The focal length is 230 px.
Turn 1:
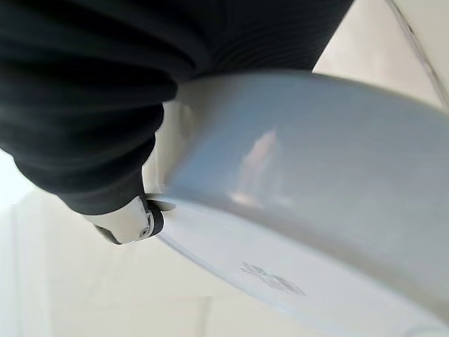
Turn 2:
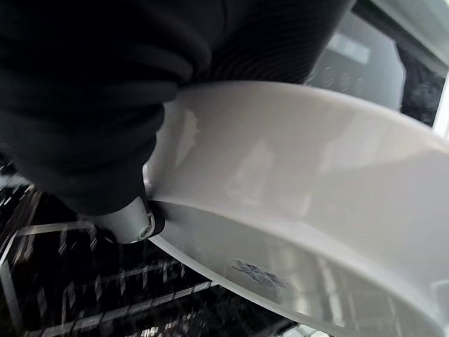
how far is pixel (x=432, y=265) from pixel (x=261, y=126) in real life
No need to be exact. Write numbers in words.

Sixty-nine millimetres.

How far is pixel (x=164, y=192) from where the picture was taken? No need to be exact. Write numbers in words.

Ninety-three millimetres.

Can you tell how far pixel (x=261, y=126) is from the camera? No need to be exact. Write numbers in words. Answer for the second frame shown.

Seventy-eight millimetres.

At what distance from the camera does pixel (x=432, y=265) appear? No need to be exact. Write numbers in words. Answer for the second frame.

Seventy-two millimetres.

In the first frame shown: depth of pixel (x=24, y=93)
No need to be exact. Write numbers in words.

Forty millimetres.

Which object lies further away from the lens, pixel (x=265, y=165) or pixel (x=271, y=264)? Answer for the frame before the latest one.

Pixel (x=271, y=264).

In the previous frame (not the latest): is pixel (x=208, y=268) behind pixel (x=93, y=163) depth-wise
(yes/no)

Yes.

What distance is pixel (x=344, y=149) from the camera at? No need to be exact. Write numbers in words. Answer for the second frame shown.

Seventy-three millimetres.

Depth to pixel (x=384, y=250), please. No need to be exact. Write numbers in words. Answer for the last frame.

Seventy-two millimetres.

